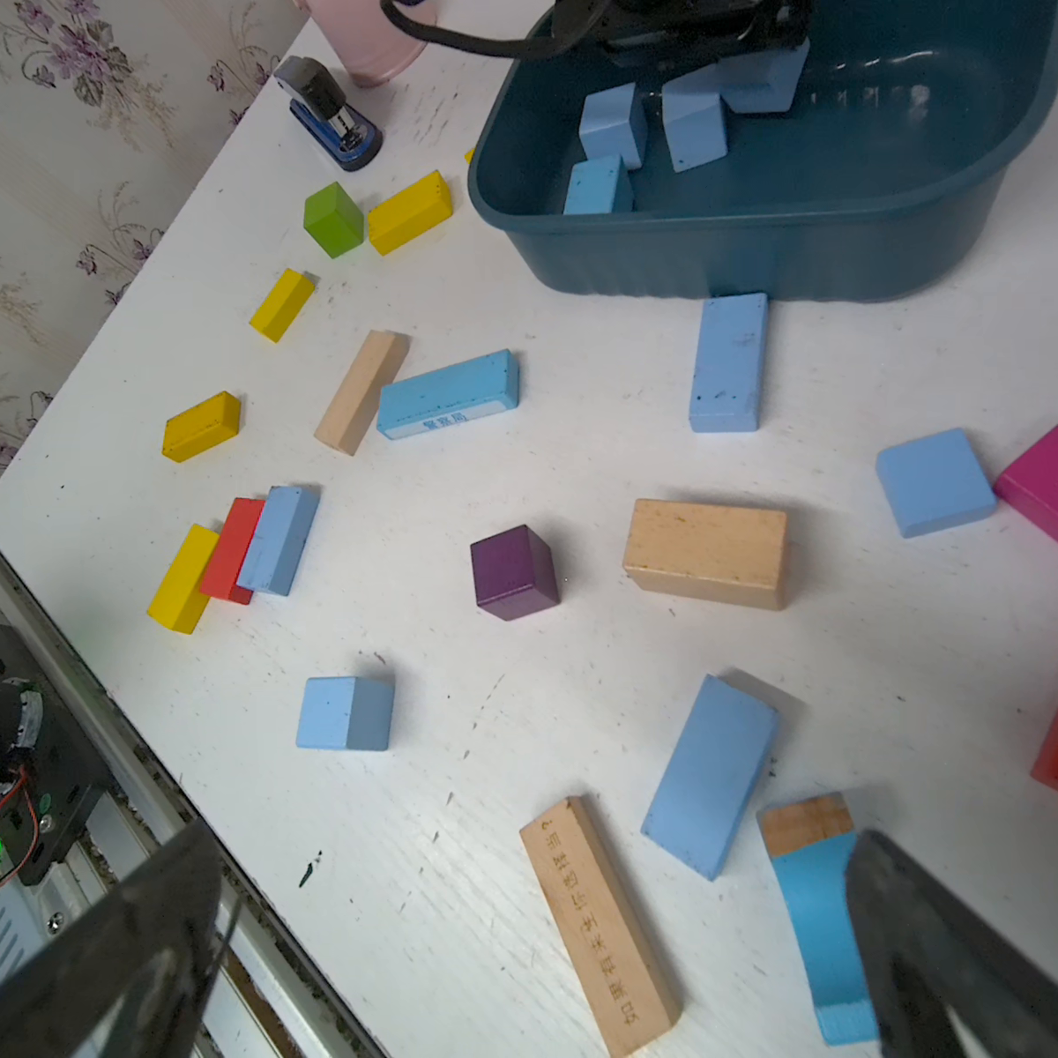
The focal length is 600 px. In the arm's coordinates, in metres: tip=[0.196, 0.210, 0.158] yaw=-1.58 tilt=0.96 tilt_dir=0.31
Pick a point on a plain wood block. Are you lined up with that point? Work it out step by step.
Plain wood block: pixel (634, 1008)
Where the gripper would land if lowered vertically: (694, 839)
Gap right in the picture ~ -0.026 m
Gap up in the picture ~ -0.048 m
Picture right, in the arm's axes = (cos(yaw), sin(yaw)) = (cos(-1.58), sin(-1.58)) = (-0.009, -1.000)
Picture up, in the arm's axes = (-sin(yaw), cos(yaw)) = (1.000, -0.009)
Move = gap right * picture right + gap up * picture up = -0.026 * (-0.009, -1.000) + (-0.048) * (1.000, -0.009) = (-0.048, 0.026) m
New position = tip + move = (0.196, 0.210) + (-0.048, 0.026) = (0.148, 0.236) m
Distance to move = sqrt((-0.048)**2 + 0.026**2) = 0.055 m
Lined up (within 0.02 m)? 0.055 >= 0.02, so no
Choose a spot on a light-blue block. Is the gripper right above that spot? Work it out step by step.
Light-blue block: pixel (717, 765)
Where the gripper would land if lowered vertically: (694, 839)
Gap right in the picture ~ 0.011 m
Gap up in the picture ~ 0.023 m
Picture right, in the arm's axes = (cos(yaw), sin(yaw)) = (cos(-1.58), sin(-1.58)) = (-0.009, -1.000)
Picture up, in the arm's axes = (-sin(yaw), cos(yaw)) = (1.000, -0.009)
Move = gap right * picture right + gap up * picture up = 0.011 * (-0.009, -1.000) + 0.023 * (1.000, -0.009) = (0.023, -0.011) m
New position = tip + move = (0.196, 0.210) + (0.023, -0.011) = (0.219, 0.199) m
Distance to move = sqrt(0.023**2 + (-0.011)**2) = 0.025 m
Lined up (within 0.02 m)? 0.025 >= 0.02, so no
